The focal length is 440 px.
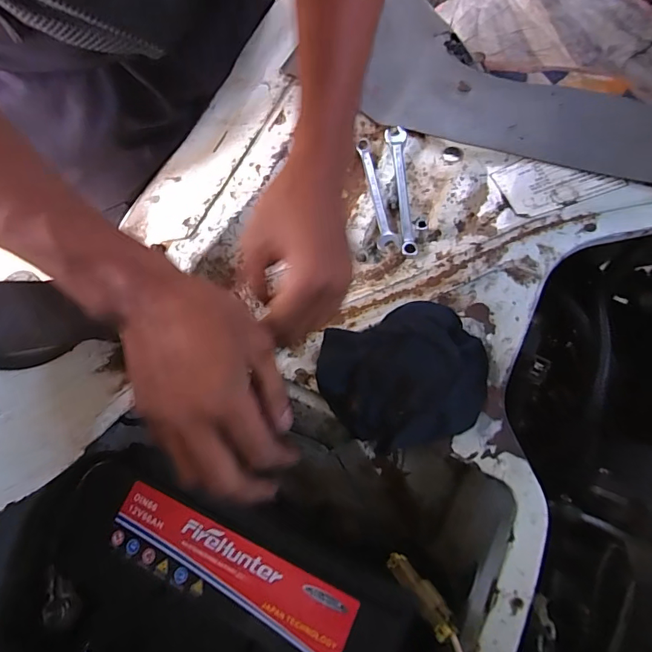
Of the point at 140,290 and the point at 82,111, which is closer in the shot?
the point at 140,290

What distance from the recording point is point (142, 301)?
277 mm

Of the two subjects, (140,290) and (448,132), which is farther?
(448,132)

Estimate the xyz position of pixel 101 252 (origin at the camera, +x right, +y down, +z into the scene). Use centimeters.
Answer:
(-13.3, -4.4, 26.3)

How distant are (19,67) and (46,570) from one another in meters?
0.43

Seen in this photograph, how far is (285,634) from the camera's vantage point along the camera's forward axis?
324mm

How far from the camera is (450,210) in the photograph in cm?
45.4

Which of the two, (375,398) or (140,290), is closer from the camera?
(140,290)

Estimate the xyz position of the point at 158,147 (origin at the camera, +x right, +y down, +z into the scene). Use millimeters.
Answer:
(-185, -197, 493)

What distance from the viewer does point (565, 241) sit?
417mm

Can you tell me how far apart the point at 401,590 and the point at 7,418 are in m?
0.34

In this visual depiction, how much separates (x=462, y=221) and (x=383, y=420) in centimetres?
21.6

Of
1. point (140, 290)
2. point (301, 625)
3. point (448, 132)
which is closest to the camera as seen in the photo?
point (140, 290)

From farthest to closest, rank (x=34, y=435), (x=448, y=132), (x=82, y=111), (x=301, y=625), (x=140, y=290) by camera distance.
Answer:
(x=448, y=132), (x=82, y=111), (x=34, y=435), (x=301, y=625), (x=140, y=290)

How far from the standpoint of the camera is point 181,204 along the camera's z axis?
1.560ft

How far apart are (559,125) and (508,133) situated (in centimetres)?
5.8

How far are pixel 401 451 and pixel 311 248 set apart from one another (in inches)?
8.89

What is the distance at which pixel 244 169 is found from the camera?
18.42 inches

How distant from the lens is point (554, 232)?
41.8cm

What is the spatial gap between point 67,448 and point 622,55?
96.0 centimetres

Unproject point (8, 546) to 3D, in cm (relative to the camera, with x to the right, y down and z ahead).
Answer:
(-28.5, 19.8, 40.0)

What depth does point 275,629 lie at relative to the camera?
325 mm

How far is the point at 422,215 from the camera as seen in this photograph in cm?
46.7
